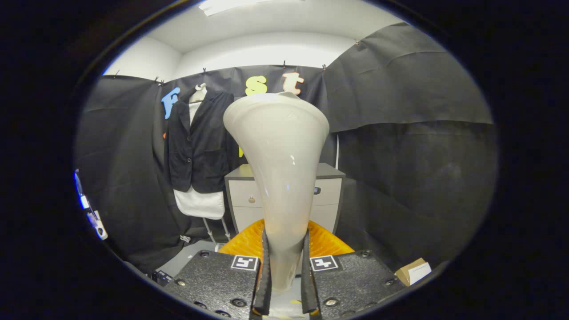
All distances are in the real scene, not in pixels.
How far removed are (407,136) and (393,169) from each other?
0.769 feet

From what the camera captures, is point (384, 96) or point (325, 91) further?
point (325, 91)

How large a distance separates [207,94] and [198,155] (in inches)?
15.41

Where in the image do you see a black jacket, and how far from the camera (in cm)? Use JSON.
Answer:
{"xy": [198, 142], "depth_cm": 60.2}

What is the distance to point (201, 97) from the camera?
0.623 m

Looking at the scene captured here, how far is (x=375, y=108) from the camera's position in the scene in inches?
25.55

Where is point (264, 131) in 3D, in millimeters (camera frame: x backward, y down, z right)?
(-102, -26, -18)

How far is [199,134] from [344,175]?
0.713 m

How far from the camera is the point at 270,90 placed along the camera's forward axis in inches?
43.69

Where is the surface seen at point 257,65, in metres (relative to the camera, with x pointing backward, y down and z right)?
(-1.046, -1.077, -0.304)

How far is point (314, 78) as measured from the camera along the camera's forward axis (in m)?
1.106

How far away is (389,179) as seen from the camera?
0.678 meters

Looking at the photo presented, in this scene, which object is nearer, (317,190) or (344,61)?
(317,190)

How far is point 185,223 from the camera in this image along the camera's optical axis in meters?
1.102

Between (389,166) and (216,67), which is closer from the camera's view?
(389,166)

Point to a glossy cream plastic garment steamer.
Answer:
(278, 169)

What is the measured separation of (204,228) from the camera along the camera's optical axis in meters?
1.183

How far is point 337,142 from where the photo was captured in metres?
1.228

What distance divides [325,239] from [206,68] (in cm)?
175.6
